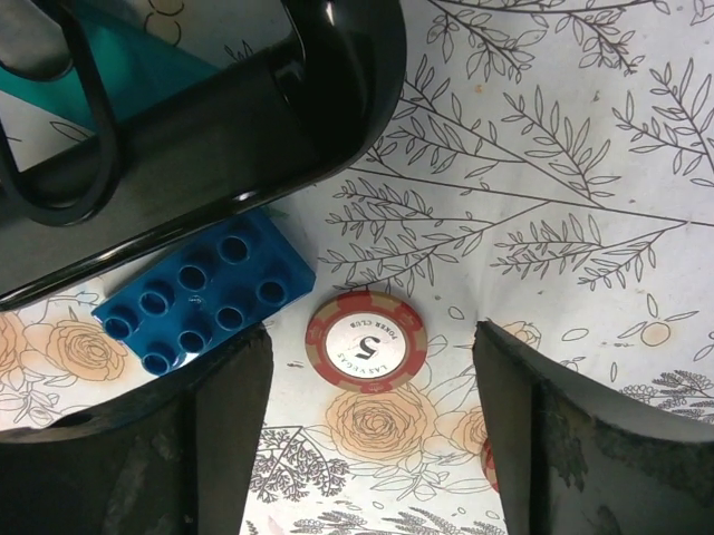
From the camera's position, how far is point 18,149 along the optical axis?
13.7cm

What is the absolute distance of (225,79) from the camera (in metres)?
0.09

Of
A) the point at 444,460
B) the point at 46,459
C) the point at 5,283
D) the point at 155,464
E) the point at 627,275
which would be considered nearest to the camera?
the point at 46,459

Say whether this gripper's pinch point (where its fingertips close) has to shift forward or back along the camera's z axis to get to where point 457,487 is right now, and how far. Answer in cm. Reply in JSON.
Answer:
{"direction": "forward", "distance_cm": 4.0}

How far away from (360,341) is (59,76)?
105 mm

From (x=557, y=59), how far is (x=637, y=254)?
2.44 inches

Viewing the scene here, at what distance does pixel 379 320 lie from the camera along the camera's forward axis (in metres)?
0.15

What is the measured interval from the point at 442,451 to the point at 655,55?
0.474ft

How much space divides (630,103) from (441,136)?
0.05 metres

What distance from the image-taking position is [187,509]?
8.4cm

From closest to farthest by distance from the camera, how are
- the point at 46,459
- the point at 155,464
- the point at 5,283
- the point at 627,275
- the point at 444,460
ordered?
1. the point at 46,459
2. the point at 155,464
3. the point at 5,283
4. the point at 627,275
5. the point at 444,460

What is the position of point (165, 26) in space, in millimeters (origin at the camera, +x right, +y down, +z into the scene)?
(-47, -59, 119)

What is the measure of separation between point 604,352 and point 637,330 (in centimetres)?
1.3

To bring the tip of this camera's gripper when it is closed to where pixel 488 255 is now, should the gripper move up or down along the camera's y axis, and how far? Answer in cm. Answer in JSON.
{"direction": "up", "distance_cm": 2.3}

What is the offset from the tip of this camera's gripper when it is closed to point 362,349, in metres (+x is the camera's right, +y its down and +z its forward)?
(-0.003, 0.007, 0.008)

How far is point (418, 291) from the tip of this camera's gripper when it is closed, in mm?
19

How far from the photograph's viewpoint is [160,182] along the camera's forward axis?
9.8 centimetres

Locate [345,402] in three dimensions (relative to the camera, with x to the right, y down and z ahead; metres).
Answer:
(-0.004, 0.049, 0.173)

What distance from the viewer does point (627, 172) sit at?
0.13 meters

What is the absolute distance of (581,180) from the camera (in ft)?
0.42

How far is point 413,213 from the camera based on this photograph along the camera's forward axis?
0.14 metres

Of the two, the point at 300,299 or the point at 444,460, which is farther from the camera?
the point at 444,460

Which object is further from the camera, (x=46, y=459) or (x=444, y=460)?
(x=444, y=460)

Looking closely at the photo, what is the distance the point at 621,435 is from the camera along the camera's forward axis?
2.37 inches

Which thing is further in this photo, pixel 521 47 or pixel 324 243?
pixel 324 243

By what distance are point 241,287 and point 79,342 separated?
7.1cm

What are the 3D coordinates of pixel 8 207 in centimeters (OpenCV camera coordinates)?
(-7.3, -1.3, 10.3)
